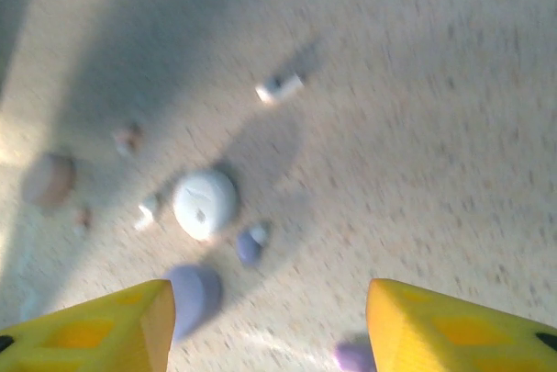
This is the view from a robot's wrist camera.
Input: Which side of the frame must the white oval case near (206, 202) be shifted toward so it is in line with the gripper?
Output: right
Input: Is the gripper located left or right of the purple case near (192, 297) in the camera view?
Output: right
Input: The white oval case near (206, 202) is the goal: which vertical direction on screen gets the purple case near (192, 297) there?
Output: up
